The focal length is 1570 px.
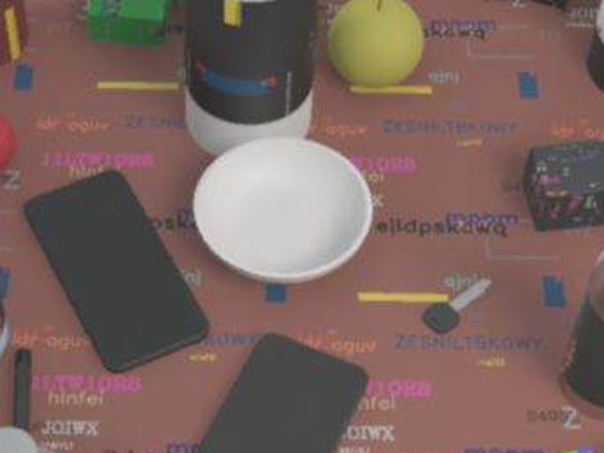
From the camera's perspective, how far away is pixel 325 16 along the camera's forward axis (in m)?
1.174

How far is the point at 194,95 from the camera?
1.060 meters

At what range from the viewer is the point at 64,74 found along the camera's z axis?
3.704 feet

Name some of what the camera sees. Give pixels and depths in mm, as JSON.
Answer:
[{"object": "key", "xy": [450, 311], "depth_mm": 1014}]

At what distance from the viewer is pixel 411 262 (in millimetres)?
1040

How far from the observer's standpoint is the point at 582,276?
103.9 centimetres

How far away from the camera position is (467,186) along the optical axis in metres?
1.081

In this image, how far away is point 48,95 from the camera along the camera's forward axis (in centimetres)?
111.6
